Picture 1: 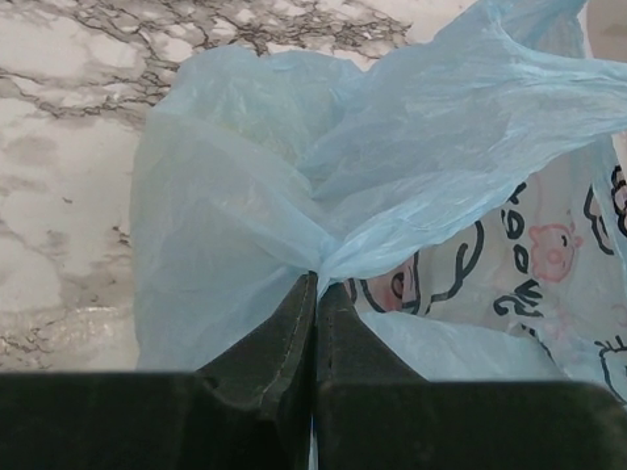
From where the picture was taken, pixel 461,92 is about 8.2 inches away.
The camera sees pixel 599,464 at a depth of 1.1 inches.
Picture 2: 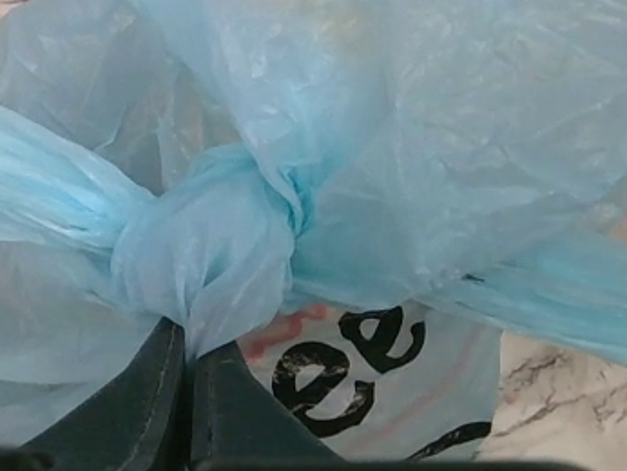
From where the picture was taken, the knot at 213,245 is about 5.1 inches away.
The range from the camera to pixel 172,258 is 5.1 inches.
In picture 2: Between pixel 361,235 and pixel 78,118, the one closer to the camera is pixel 361,235.
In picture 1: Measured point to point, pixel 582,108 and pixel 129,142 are 11.0 inches apart.
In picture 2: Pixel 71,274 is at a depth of 6.0 inches.
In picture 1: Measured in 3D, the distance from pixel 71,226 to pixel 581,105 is 11.5 inches.
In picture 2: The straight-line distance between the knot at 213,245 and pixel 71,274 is 1.7 inches.
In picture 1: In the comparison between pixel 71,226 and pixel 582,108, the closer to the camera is pixel 582,108.
